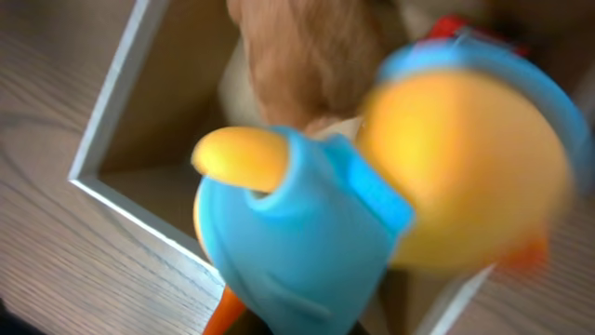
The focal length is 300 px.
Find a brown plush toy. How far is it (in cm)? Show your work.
Location: (312, 40)
Edges: (249, 67), (376, 67)
Size in pixels = 376 − 249 = 127 px
True size ≈ 6.3 cm
Depth = focal length × true size ÷ size in pixels = 300 × 6.3 ÷ 127 = 14.9 cm
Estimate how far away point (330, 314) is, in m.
0.059
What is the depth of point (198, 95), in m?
0.211
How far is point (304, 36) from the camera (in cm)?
13.8
